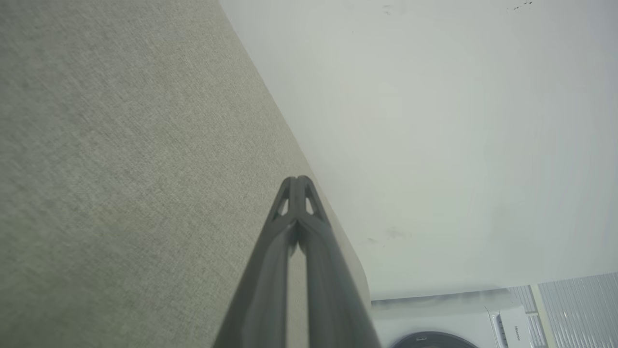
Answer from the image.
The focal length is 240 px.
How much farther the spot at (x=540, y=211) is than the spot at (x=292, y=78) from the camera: 18 cm.
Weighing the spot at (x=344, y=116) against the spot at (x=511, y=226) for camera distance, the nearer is the spot at (x=344, y=116).
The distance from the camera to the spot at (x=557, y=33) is 49 cm.
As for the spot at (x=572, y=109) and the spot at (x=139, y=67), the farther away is the spot at (x=572, y=109).
